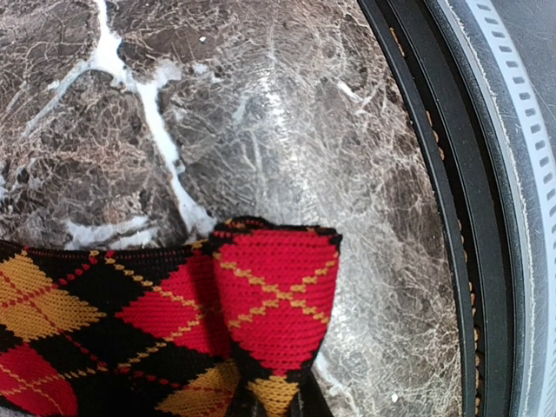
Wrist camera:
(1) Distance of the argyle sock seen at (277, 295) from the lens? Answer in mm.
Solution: 65 millimetres
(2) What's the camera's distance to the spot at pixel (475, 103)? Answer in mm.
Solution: 123 millimetres
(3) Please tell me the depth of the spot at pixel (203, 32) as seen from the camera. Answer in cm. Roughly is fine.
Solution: 10 centimetres
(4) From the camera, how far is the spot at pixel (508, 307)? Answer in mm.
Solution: 124 millimetres
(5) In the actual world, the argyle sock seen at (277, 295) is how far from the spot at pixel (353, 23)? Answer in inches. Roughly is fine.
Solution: 5 inches
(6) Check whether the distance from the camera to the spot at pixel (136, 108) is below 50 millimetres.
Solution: Nope
